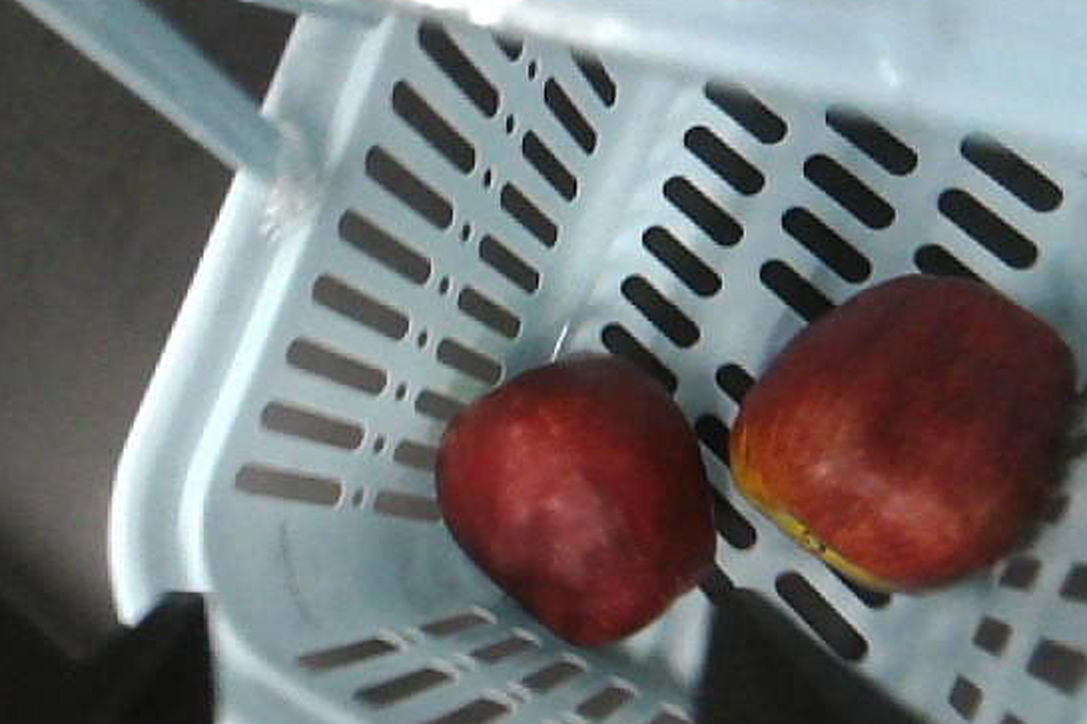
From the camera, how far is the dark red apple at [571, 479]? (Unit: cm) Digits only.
25.7
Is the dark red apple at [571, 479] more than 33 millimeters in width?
Yep.
